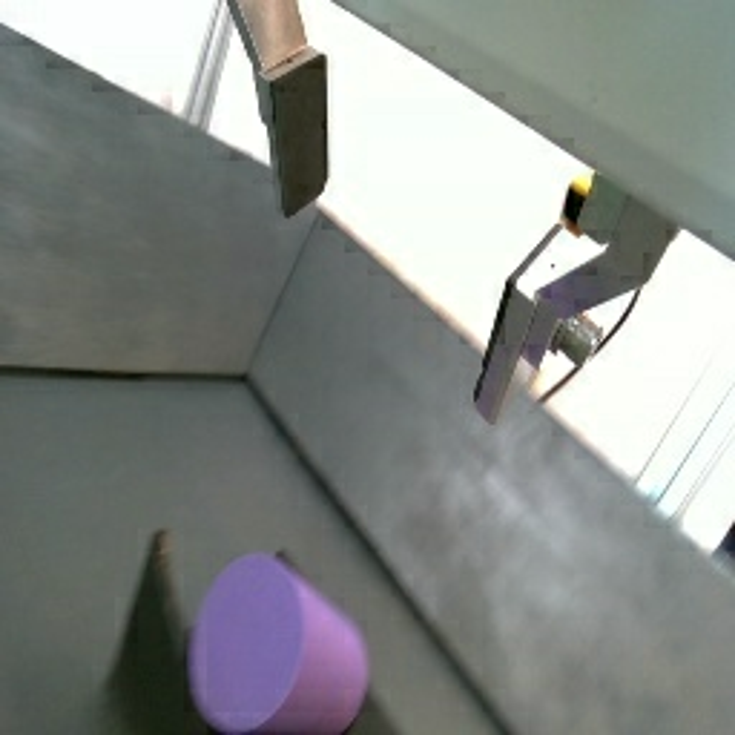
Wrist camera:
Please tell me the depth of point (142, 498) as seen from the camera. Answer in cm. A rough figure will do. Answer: around 32 cm
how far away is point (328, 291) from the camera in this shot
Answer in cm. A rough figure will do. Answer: around 55 cm
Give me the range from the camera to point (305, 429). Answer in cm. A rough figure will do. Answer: around 47 cm
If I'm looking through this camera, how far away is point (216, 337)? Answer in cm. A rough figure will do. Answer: around 48 cm
